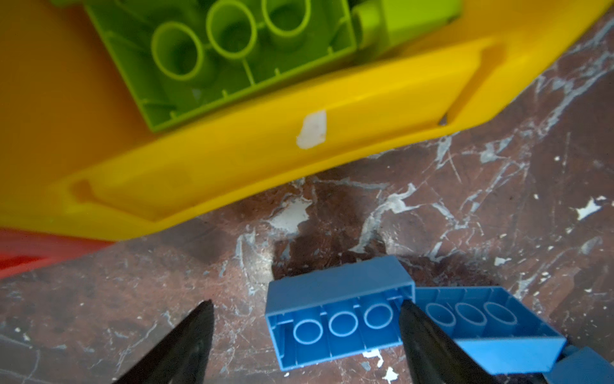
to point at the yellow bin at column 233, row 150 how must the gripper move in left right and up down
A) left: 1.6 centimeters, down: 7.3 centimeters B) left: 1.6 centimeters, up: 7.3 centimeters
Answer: B
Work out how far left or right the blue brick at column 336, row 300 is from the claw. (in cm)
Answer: right: 1.4 centimeters
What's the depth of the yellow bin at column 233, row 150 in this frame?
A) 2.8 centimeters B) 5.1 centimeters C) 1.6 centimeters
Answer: B
